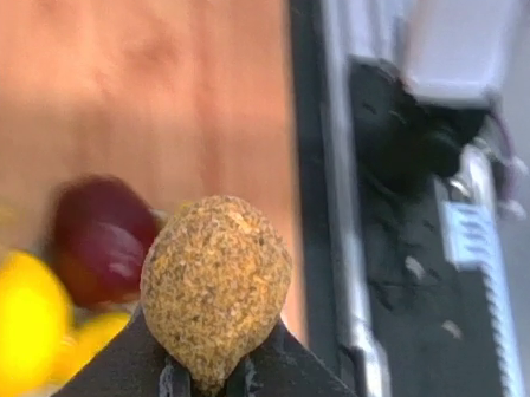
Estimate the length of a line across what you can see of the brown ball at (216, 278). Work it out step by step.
Actual size ~ 2.1 cm
Opposite edges: (161, 344), (267, 219)
Size in pixels = sqrt((267 - 161)**2 + (344 - 219)**2) = 164 px
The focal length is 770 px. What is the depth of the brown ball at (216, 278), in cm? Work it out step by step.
Depth = focal length * actual size / size in pixels = 770 * 2.1 / 164 = 9.9 cm
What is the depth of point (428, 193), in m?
0.611
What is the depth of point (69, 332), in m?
0.467
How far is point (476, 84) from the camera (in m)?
0.464
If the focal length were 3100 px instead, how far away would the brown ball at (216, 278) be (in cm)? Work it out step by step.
Depth = focal length * actual size / size in pixels = 3100 * 2.1 / 164 = 39.7 cm
